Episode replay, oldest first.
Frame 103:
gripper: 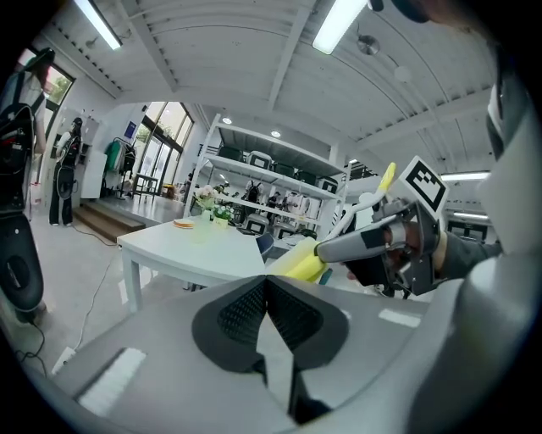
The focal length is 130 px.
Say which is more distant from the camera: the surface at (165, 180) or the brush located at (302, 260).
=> The surface at (165, 180).
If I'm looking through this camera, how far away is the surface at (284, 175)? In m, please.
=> 1.53 m.
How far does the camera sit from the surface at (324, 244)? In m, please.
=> 0.14 m.
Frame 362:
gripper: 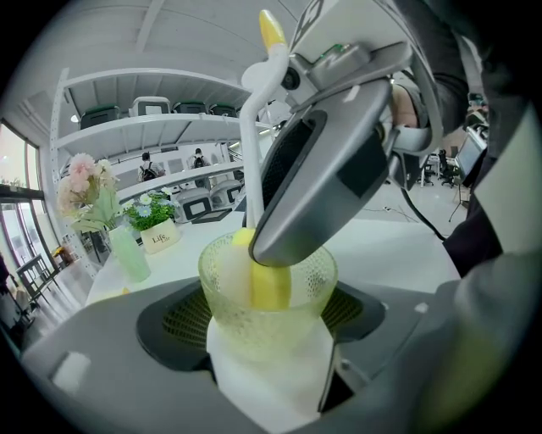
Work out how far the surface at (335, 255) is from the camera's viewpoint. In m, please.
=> 0.19 m.
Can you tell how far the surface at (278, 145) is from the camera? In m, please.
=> 0.11 m.
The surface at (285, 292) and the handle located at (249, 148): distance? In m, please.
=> 0.11 m.
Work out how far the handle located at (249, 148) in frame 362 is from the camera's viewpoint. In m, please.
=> 0.09 m.
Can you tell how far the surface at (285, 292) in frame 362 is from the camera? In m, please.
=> 0.09 m.
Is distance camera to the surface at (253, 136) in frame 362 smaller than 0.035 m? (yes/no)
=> No.
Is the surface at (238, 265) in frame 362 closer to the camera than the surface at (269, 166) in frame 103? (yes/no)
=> Yes.
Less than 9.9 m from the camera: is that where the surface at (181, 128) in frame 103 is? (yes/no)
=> Yes.
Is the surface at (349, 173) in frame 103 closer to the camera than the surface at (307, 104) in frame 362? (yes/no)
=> No.
